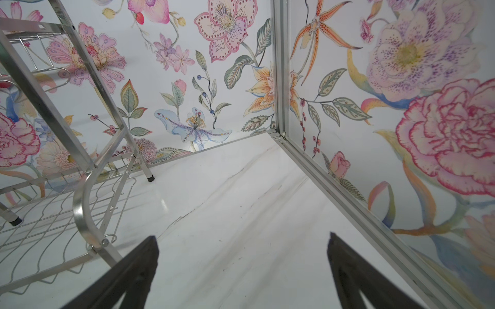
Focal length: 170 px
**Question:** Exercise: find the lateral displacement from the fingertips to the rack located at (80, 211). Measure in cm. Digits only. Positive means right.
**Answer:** -20

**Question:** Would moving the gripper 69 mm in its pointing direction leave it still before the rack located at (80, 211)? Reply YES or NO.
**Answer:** YES.

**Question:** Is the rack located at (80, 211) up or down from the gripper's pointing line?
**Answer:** down

